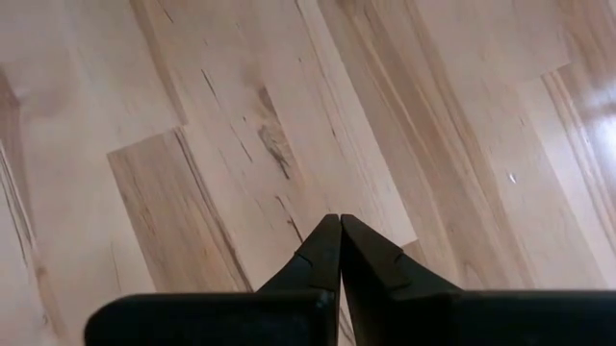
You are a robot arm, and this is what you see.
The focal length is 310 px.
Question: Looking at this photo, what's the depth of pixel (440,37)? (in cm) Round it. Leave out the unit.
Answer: 18

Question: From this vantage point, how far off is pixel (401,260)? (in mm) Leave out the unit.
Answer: 71

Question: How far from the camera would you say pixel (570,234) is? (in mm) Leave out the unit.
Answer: 171

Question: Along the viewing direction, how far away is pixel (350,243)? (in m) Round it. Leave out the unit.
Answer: 0.08

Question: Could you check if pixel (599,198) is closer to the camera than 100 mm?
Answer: no

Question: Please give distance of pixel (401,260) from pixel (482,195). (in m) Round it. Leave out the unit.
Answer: 0.12

